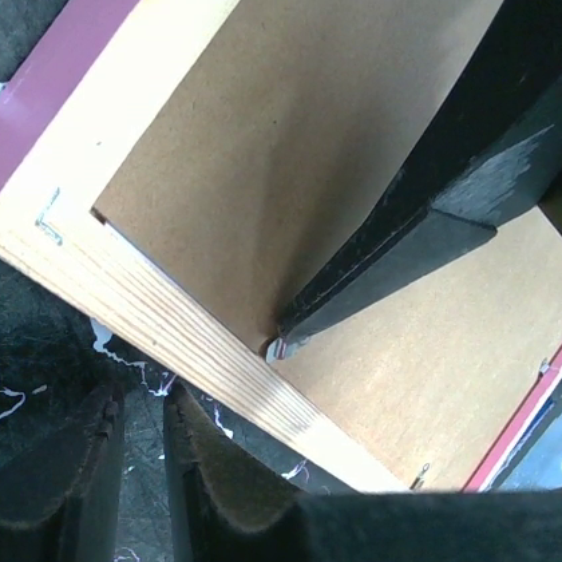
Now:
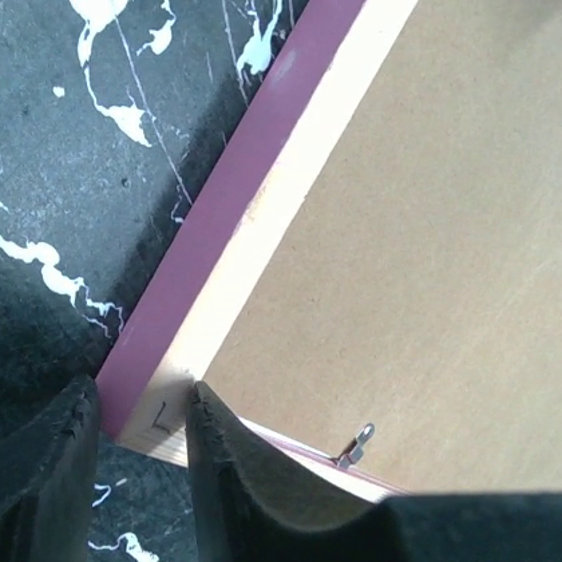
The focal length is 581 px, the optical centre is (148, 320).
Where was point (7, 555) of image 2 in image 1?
on the gripper
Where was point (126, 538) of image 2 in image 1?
hidden
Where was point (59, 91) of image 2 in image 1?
out of view
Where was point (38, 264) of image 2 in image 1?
out of view
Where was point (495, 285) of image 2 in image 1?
hidden
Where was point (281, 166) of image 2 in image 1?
out of view
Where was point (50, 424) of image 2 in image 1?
on the gripper
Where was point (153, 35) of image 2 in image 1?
out of view
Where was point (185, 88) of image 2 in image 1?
out of view
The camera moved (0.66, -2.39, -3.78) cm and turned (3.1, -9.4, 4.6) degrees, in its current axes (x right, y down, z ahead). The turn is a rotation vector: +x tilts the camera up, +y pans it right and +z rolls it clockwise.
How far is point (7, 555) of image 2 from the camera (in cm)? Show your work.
Match in image 1: it moves with the camera, so can't triangulate
Depth ~ 5.5 cm
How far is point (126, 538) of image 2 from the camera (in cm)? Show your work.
Match in image 1: hidden, so can't triangulate
Depth ~ 18.3 cm
